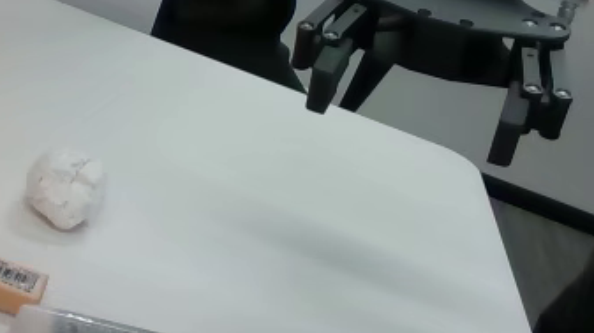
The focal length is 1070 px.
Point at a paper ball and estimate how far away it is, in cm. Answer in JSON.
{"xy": [62, 189], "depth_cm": 51.4}
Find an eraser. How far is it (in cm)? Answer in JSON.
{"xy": [4, 281], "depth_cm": 44.4}
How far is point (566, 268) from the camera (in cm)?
278.5
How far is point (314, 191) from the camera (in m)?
0.674
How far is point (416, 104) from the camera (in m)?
2.976
